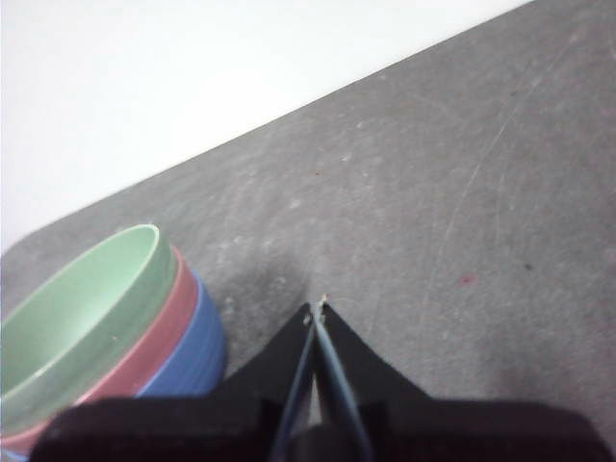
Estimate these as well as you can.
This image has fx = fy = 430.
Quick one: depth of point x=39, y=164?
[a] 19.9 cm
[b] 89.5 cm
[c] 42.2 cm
[b] 89.5 cm
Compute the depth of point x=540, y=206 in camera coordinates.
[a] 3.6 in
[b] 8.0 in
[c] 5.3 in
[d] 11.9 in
[d] 11.9 in
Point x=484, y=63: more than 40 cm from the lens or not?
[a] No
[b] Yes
[b] Yes
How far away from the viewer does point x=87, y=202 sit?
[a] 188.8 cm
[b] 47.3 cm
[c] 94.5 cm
[c] 94.5 cm
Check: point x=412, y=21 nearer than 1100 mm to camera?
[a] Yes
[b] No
[a] Yes
